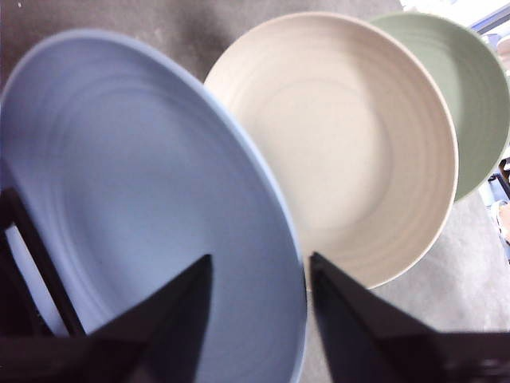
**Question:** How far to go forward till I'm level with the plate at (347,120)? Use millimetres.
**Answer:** About 138 millimetres

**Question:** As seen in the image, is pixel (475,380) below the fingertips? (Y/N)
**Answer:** Y

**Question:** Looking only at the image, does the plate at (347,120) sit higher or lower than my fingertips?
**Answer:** Higher

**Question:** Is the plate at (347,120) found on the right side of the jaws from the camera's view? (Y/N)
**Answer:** Y

